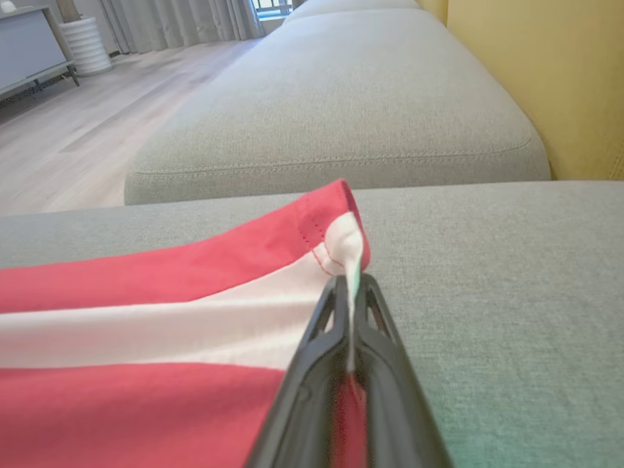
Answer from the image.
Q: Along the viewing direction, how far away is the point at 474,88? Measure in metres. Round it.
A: Approximately 0.50 metres.
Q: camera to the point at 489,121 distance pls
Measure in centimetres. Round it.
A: 42 centimetres, roughly.
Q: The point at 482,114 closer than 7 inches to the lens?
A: no
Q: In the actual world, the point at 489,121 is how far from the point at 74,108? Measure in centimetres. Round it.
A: The distance is about 243 centimetres.
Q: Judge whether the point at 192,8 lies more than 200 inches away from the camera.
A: no
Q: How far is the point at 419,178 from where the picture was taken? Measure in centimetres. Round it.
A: The depth is 40 centimetres.
